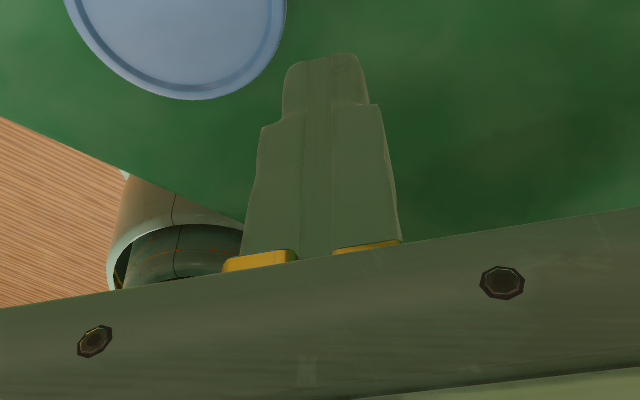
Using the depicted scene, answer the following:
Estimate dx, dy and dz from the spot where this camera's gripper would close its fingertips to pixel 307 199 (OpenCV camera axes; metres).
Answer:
(-0.005, 0.031, -0.050)

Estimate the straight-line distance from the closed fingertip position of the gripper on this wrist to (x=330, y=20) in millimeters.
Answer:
126

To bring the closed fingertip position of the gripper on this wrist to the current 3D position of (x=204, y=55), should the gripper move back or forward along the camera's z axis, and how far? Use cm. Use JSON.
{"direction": "forward", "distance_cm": 7.5}

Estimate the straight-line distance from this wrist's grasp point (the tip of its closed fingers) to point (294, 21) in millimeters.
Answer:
128

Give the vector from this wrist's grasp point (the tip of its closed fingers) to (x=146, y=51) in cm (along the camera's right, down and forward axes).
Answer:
(-7.6, -3.1, 7.5)

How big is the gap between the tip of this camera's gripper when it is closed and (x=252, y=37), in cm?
8.3

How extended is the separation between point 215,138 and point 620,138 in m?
0.231

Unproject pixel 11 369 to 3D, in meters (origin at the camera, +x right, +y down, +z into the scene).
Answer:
(-0.039, 0.022, 0.067)

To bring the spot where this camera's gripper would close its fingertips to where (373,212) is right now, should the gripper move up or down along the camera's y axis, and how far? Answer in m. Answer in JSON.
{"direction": "down", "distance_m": 0.033}

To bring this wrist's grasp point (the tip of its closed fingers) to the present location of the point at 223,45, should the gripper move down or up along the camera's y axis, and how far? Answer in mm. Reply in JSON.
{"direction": "up", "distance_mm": 33}

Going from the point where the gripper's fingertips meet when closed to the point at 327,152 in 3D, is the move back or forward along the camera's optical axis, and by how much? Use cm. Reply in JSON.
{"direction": "back", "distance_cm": 4.0}

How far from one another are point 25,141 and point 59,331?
136.6 cm

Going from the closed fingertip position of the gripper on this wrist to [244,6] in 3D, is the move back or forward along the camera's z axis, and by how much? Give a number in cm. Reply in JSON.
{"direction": "forward", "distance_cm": 6.0}

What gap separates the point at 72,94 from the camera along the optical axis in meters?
0.296

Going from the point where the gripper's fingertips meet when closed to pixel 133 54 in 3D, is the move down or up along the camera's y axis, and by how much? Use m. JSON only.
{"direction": "up", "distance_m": 0.030}

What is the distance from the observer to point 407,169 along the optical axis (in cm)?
32.0

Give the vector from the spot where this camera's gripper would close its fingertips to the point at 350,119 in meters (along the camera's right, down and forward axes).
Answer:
(0.004, 0.014, -0.035)

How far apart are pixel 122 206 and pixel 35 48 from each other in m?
0.499

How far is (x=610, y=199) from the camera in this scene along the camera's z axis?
328mm

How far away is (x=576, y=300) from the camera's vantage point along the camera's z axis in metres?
0.055
